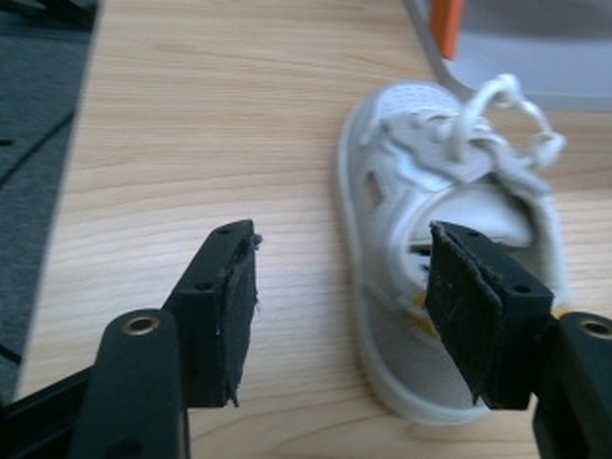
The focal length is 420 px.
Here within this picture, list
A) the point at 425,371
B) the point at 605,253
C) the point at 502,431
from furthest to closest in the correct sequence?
the point at 605,253 > the point at 502,431 > the point at 425,371

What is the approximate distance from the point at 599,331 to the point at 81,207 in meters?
0.193

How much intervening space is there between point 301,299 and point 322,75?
151mm

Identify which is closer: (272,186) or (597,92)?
(272,186)

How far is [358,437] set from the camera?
15.3cm

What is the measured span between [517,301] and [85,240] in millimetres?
171

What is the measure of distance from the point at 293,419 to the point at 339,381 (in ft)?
0.075

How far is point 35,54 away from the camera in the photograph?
1.128 meters

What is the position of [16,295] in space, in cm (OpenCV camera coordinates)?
(-55.3, 12.6, 78.4)

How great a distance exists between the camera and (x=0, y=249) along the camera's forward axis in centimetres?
82.7

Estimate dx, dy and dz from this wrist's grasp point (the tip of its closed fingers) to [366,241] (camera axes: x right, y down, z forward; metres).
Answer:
(0.013, -0.003, 0.041)

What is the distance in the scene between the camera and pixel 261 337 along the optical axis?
16.8cm

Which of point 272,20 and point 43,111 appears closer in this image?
point 272,20

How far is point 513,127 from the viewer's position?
261 millimetres

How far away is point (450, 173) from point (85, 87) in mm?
200

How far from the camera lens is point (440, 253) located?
9.6 cm

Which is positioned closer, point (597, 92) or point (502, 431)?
point (502, 431)

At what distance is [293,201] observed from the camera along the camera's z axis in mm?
205

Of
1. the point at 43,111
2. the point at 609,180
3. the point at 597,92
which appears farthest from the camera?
the point at 43,111

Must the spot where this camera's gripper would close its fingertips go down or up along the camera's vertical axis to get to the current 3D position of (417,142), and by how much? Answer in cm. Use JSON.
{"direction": "up", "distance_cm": 4.0}

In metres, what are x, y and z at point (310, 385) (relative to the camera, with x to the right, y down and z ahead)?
(0.002, 0.060, 0.160)

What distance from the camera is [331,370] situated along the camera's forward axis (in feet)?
0.539

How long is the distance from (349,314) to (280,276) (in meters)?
0.034

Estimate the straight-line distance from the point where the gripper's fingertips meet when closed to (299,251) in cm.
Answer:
7.8

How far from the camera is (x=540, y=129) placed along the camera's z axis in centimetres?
26.0

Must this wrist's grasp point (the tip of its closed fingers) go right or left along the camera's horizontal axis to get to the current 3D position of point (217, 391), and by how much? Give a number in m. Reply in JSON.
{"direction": "left", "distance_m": 0.025}

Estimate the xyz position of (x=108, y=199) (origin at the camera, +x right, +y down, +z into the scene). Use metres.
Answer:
(-0.091, -0.014, 0.191)
